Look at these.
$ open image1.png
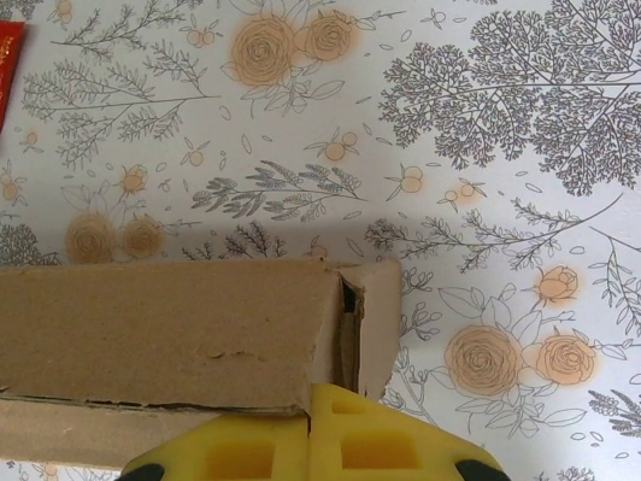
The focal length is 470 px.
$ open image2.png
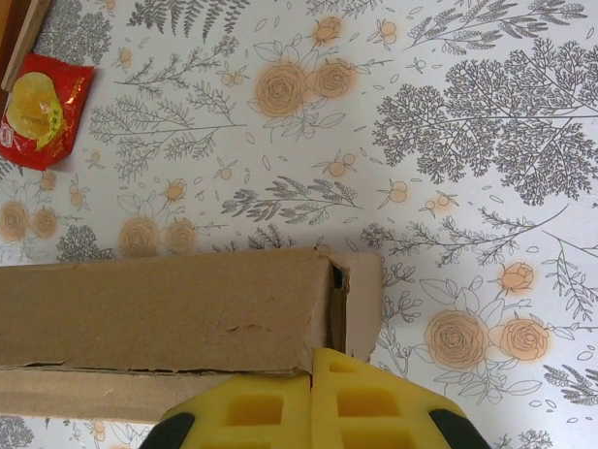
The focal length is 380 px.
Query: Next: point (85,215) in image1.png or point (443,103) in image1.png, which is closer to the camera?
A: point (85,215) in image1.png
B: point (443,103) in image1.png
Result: B
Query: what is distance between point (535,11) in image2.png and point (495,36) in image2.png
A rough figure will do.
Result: 1 inch.
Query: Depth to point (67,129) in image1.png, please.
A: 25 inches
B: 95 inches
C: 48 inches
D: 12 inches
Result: D
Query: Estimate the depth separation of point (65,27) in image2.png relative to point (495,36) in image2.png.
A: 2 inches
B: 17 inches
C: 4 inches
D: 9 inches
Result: C
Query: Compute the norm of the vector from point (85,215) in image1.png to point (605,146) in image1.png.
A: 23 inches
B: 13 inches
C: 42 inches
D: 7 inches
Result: B
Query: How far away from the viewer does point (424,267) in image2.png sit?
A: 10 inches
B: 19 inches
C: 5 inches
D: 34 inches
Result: A
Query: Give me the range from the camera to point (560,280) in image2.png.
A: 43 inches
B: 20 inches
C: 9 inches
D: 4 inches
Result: C
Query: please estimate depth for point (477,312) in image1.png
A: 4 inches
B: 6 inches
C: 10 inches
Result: C
